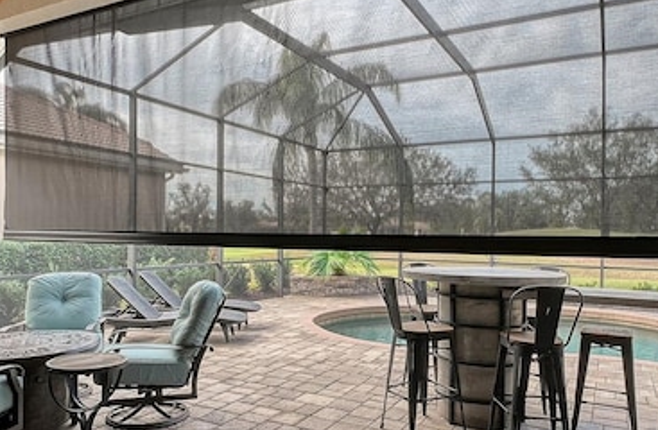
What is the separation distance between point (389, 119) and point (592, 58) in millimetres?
1070

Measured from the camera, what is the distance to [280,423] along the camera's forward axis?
3.90 metres

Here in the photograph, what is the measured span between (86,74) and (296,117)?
210 centimetres

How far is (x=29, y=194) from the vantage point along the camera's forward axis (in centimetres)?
465

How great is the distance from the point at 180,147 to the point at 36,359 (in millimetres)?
1731

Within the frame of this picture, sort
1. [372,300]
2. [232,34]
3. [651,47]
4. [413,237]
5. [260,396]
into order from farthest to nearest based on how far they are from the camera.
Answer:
[372,300] → [260,396] → [232,34] → [413,237] → [651,47]

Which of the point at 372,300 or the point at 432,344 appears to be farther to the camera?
the point at 372,300

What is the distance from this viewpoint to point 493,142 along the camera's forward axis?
9.40 ft

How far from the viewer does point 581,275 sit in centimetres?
888

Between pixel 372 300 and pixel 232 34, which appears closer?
pixel 232 34

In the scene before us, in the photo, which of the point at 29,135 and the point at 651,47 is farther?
the point at 29,135

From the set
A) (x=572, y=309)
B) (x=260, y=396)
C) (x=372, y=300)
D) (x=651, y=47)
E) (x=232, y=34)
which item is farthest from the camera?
(x=372, y=300)

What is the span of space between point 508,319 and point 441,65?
1749 mm

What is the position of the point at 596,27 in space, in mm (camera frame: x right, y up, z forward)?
(1302, 913, 2677)

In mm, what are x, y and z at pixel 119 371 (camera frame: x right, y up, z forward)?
(-1365, -1021, 3375)

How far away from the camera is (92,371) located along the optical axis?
305cm

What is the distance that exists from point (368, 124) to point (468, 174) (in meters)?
0.68

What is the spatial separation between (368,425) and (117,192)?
2.65 meters

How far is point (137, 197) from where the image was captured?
414 centimetres

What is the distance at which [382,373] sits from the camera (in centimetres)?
531

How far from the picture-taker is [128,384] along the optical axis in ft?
12.2

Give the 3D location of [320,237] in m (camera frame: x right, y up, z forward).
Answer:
(-0.06, -0.15, 3.41)

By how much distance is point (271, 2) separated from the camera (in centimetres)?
367
